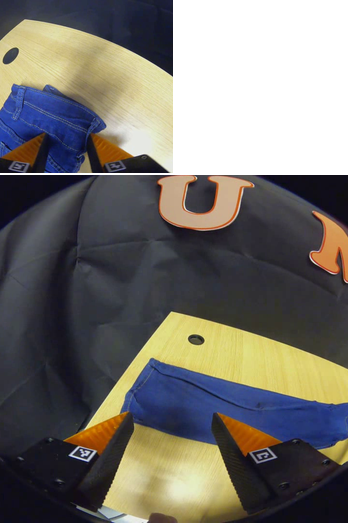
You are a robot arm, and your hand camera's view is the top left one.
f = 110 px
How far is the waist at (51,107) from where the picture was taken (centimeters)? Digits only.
14.6

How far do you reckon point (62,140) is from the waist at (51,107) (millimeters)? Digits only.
54

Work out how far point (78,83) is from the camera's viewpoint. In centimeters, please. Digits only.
17.2

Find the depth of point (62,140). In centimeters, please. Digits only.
12.7

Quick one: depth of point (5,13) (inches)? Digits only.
8.3

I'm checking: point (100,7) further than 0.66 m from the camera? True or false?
False

